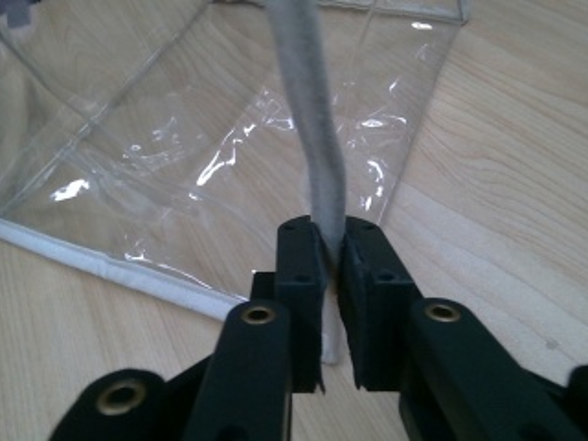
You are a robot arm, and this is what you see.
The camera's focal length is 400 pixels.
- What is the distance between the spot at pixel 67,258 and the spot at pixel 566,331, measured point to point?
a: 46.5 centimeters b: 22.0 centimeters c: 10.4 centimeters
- b
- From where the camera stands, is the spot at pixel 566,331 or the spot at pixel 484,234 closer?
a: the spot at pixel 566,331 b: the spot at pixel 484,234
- a
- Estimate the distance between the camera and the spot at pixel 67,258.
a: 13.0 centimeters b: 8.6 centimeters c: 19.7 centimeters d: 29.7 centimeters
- c
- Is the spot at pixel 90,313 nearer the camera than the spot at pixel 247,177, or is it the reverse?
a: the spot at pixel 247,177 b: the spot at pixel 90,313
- b
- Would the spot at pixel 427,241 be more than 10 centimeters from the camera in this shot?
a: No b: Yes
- b
